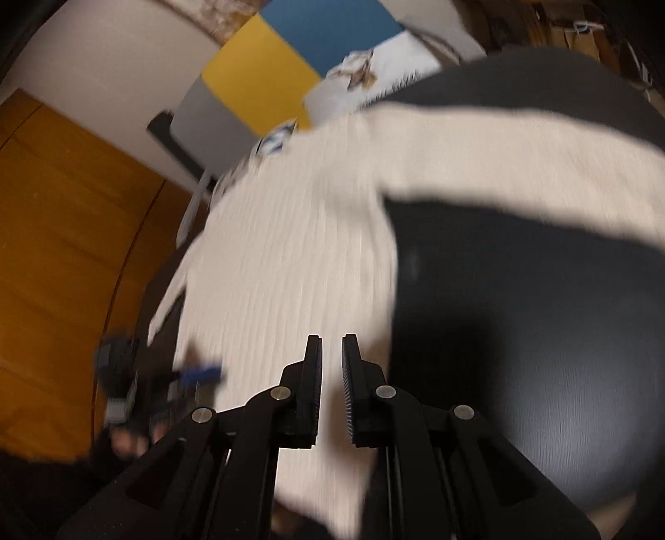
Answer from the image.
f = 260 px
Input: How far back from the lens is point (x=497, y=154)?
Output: 172 mm
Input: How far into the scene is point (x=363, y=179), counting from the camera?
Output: 268 mm
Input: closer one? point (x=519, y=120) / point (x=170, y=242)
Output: point (x=519, y=120)
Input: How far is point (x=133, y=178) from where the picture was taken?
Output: 1213 mm
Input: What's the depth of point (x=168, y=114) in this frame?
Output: 989 mm
